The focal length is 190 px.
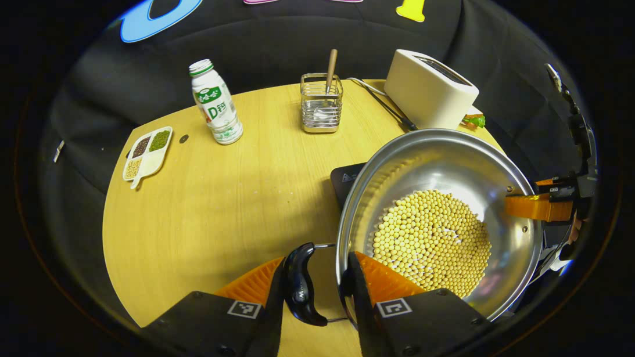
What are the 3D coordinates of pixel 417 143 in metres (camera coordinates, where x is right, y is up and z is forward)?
(0.112, 0.044, 0.183)

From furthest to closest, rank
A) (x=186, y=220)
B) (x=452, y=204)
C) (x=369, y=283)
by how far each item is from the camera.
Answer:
(x=186, y=220)
(x=452, y=204)
(x=369, y=283)

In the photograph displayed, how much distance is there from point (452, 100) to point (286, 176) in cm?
34.1

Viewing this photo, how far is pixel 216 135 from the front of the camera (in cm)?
32.4

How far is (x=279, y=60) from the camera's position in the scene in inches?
17.47

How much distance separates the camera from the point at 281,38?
37.5 centimetres

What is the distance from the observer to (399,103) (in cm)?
38.9

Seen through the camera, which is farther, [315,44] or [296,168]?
[315,44]

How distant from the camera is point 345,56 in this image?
0.474 m

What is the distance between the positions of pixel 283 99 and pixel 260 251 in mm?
401

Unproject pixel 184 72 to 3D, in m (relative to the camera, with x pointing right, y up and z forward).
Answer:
(-0.387, 0.347, 0.350)

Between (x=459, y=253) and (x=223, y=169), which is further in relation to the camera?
(x=223, y=169)

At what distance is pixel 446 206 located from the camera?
213 mm

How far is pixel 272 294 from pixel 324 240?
0.572ft

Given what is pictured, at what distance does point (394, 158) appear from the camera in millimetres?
183

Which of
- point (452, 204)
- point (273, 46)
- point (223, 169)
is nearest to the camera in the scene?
point (452, 204)

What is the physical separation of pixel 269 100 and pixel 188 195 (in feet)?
1.075

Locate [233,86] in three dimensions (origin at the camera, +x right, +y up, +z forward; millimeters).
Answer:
(-260, 325, 470)

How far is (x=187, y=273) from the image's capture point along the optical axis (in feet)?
0.691

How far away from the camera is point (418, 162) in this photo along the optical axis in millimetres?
204

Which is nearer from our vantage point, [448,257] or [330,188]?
[448,257]

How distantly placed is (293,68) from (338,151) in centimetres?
37.8

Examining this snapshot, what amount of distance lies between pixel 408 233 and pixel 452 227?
7.4cm
